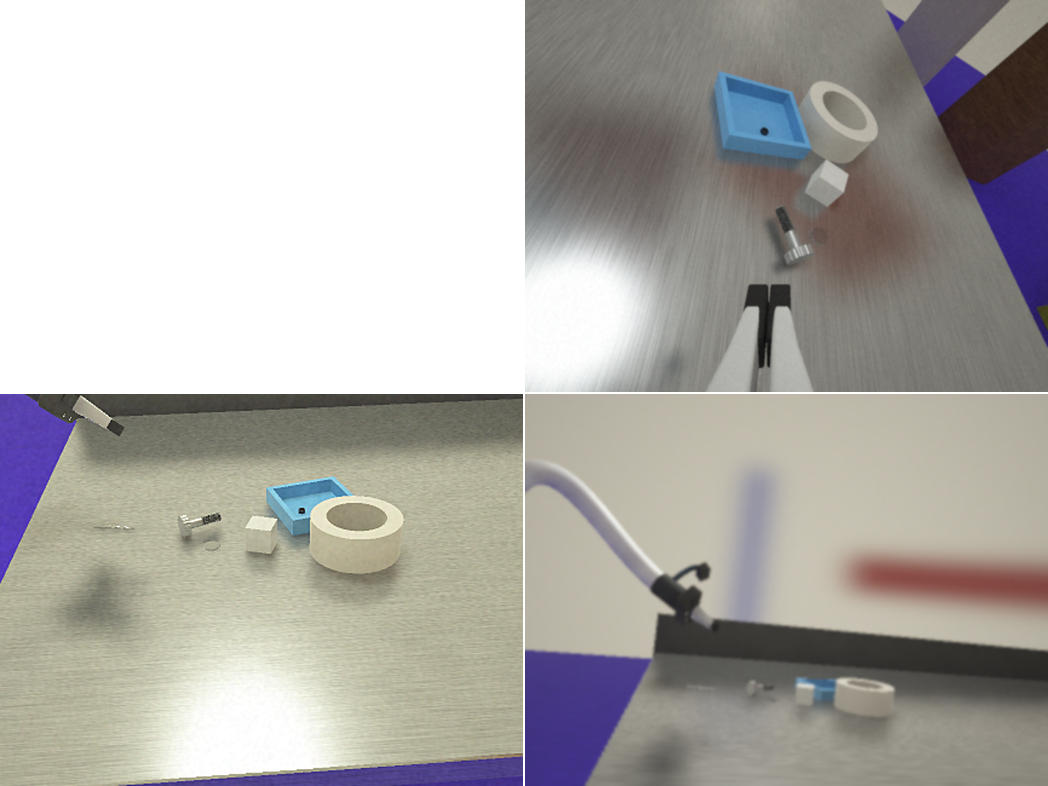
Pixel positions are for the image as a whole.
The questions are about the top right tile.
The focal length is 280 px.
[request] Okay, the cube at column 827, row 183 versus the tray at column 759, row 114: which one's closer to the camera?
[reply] cube
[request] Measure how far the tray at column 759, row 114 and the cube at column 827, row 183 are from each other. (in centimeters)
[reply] 13.7
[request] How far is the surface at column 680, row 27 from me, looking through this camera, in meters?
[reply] 0.404
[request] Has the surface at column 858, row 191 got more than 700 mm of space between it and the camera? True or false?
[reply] false
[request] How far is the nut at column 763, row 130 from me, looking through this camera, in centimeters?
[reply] 36.1
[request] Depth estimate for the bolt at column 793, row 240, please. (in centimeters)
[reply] 27.0
